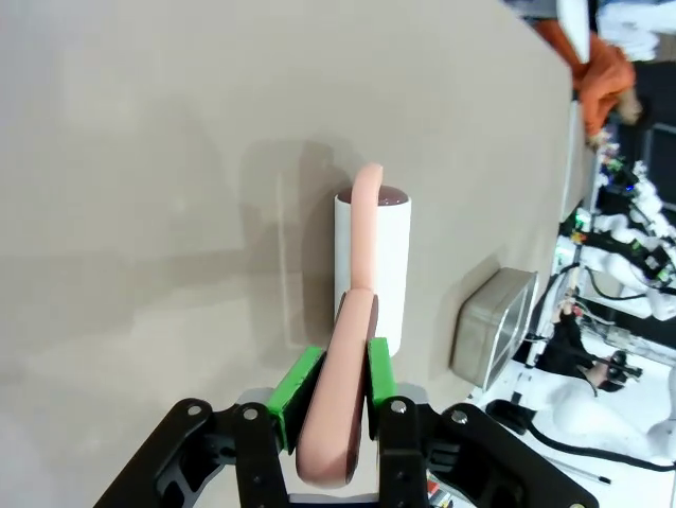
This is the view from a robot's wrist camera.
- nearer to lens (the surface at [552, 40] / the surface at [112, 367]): the surface at [112, 367]
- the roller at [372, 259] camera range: 19.0 centimeters
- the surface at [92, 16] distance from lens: 10.1 centimeters
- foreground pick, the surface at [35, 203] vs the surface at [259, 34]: the surface at [35, 203]
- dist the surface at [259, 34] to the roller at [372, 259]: 12.3 centimeters
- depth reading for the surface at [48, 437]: 12.2 centimeters
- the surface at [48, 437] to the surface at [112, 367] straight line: 4.9 centimeters
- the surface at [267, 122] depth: 17.7 centimeters
